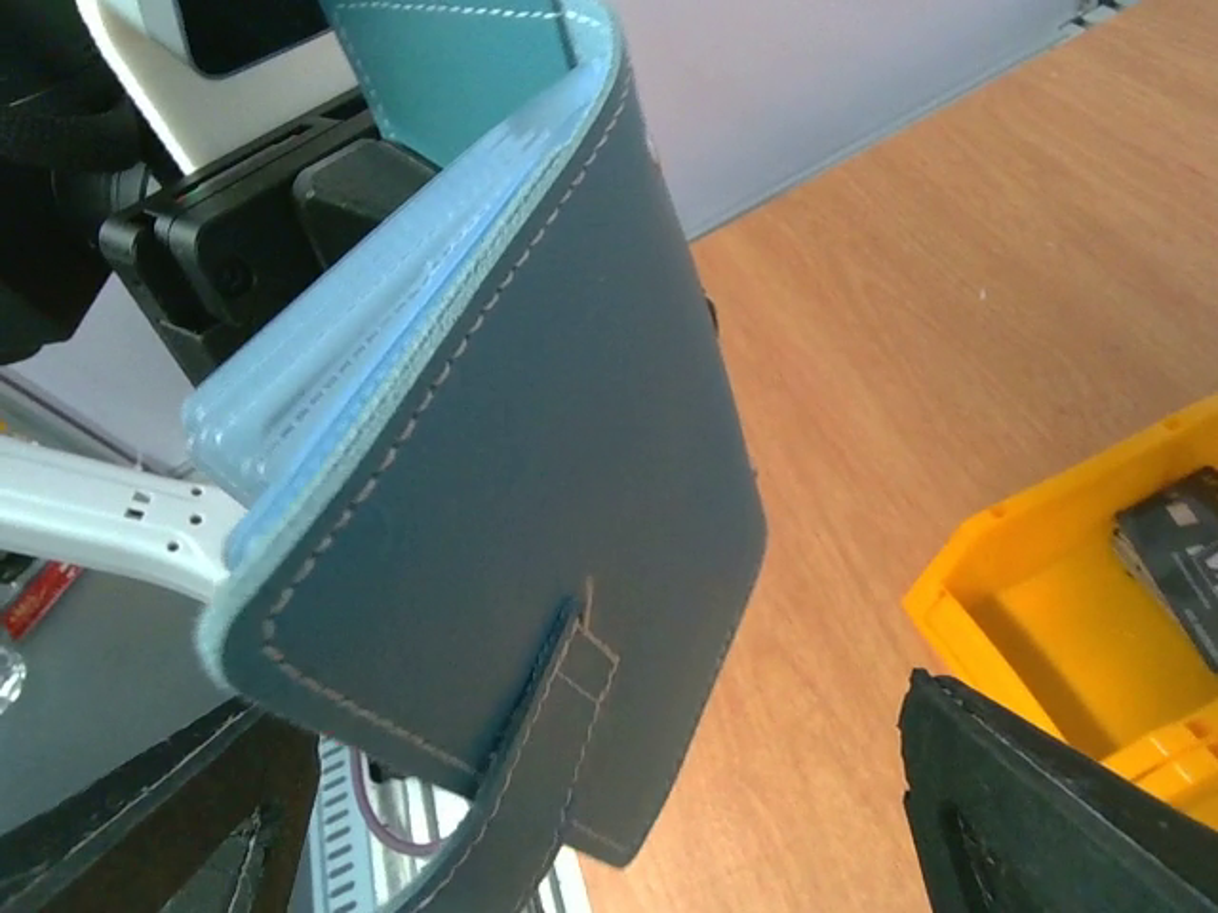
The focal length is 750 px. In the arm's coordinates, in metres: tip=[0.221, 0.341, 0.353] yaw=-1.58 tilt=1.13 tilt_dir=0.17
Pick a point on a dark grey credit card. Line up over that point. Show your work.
Dark grey credit card: pixel (1165, 537)
Spot straight below the gripper: below the image
Error right in the image ≈ 0.179 m
Error up in the image ≈ 0.156 m
Image right, in the arm's axes = (cos(yaw), sin(yaw)) = (cos(-1.58), sin(-1.58)) = (-0.009, -1.000)
Image up, in the arm's axes = (-sin(yaw), cos(yaw)) = (1.000, -0.009)
Move = error right × image right + error up × image up = 0.179 × (-0.009, -1.000) + 0.156 × (1.000, -0.009) = (0.154, -0.180) m
Target = tip + move = (0.221, 0.341) + (0.154, -0.180) = (0.375, 0.161) m
Distance to move = √(0.154² + (-0.180)²) = 0.237 m
Lined up already (within 0.02 m)? 0.237 ≥ 0.02, so no
